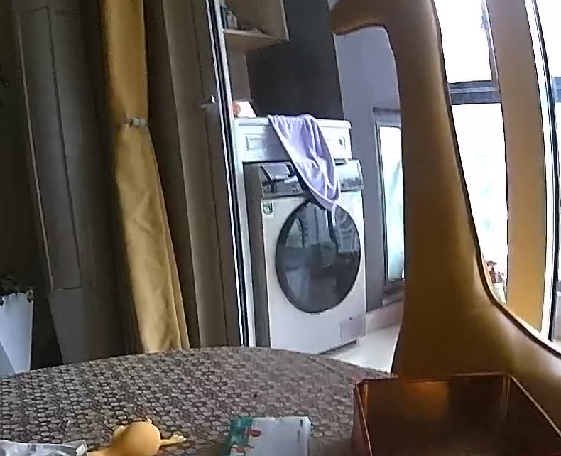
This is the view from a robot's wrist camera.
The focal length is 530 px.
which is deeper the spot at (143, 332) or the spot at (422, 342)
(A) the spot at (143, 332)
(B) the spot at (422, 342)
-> A
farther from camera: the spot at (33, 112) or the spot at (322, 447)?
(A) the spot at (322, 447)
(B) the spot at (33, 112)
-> B
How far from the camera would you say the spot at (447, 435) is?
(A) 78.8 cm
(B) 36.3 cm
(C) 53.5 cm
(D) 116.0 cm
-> C
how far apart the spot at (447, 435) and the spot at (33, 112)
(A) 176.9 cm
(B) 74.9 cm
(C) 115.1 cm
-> A
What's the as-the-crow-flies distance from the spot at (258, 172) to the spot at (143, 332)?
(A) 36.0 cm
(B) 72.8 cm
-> B
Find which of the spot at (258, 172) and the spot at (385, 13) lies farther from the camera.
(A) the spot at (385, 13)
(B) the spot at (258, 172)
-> B
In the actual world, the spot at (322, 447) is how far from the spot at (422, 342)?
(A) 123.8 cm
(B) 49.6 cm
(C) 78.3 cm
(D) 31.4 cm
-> B
